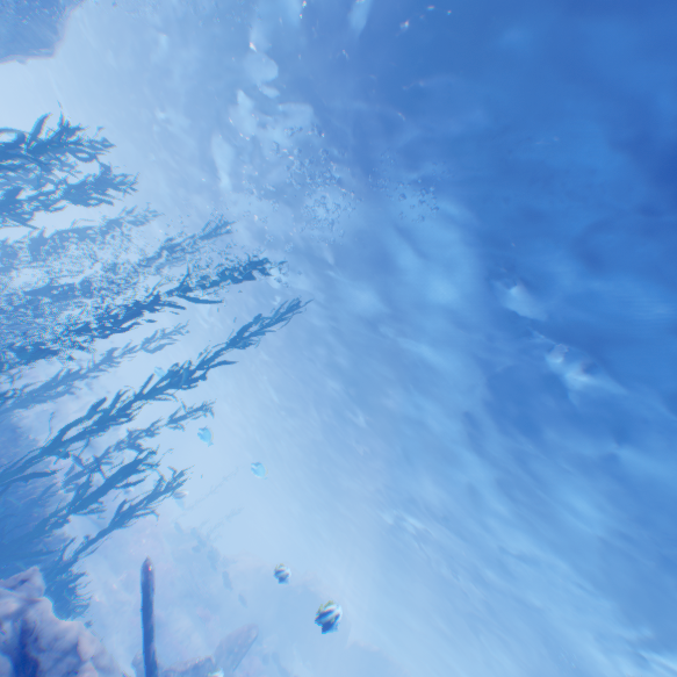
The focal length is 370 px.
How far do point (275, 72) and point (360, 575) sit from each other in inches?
1562

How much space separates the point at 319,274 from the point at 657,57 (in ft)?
40.2

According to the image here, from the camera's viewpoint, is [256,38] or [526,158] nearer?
[526,158]

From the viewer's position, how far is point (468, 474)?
15.6 metres

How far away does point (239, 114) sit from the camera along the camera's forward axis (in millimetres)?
14975

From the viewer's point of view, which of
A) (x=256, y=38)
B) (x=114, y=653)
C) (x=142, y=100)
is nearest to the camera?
(x=256, y=38)

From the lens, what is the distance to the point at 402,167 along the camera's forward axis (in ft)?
34.9

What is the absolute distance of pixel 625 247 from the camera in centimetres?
763

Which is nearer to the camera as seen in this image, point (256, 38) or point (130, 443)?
point (130, 443)

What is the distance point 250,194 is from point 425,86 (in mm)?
10483

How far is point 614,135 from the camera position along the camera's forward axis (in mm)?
6857

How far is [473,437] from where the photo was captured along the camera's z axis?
14.2 m

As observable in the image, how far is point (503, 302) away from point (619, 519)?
753cm

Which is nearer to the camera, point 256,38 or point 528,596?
point 256,38

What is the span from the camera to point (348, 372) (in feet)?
61.5

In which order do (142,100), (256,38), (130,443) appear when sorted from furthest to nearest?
(142,100) → (256,38) → (130,443)

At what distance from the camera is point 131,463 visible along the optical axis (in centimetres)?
875

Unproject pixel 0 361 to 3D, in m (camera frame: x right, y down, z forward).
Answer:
(-5.63, 0.38, 6.35)

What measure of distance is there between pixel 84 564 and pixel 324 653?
18894 millimetres

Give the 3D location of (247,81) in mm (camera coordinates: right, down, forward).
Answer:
(-3376, -9588, 13664)

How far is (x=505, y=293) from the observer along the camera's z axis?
10.2m

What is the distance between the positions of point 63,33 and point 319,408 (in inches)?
777

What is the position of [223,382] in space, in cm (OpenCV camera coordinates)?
(-1182, 450, 3873)
